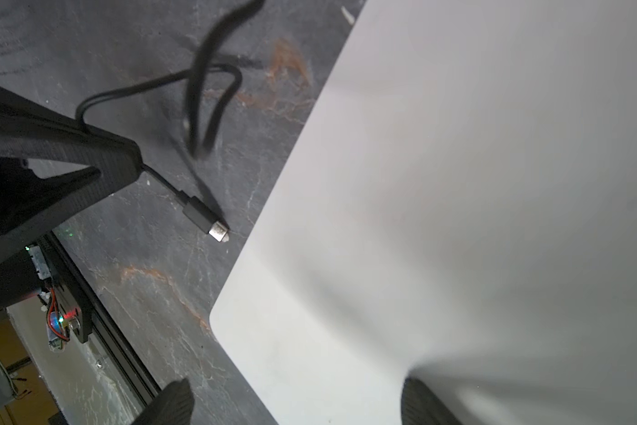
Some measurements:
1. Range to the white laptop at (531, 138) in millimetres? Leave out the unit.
63
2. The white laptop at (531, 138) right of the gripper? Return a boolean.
True
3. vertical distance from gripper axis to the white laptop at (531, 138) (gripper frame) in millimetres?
up by 74
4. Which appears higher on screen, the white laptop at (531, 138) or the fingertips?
The white laptop at (531, 138)
